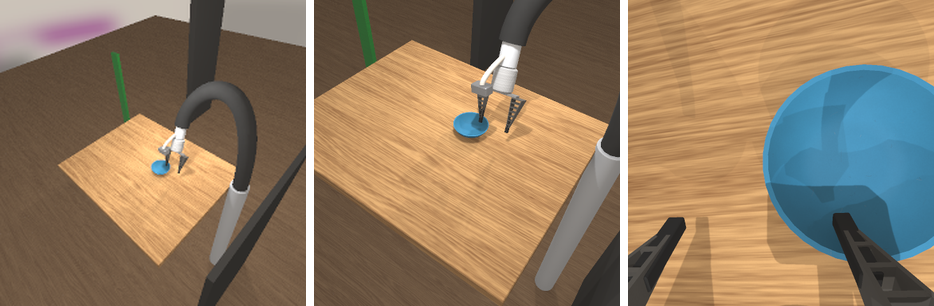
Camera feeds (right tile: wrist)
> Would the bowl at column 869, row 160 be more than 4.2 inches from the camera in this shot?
Yes
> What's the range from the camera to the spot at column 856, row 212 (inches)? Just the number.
5.1
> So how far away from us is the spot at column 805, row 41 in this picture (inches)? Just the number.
5.9
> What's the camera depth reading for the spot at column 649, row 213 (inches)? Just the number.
6.1
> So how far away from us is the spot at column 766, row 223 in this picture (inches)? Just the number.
5.6
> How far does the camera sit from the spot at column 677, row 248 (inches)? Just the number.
5.9
